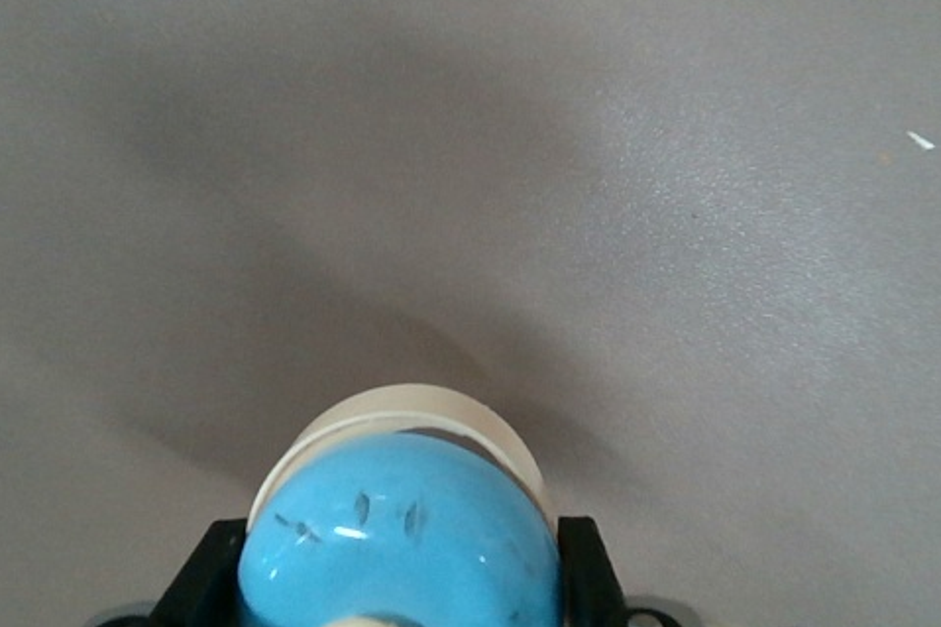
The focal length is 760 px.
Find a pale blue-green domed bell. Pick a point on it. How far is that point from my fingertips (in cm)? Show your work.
Where the fingertips would meet: at (402, 549), depth: about 16.4 cm
Pale blue-green domed bell: at (401, 578), depth: about 11.8 cm
Forward = object depth - fingertip depth = 11.8 - 16.4 = -4.6 cm
Right of the fingertips: about 0.3 cm
Down from the fingertips: about -1.2 cm
Total distance = sqrt(forward^2 + right^2 + down^2) = sqrt((-4.6)^2 + 0.3^2 + (-1.2)^2) = 4.8 cm
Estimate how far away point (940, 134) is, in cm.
17.0
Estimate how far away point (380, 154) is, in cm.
18.0
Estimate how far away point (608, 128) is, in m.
0.175
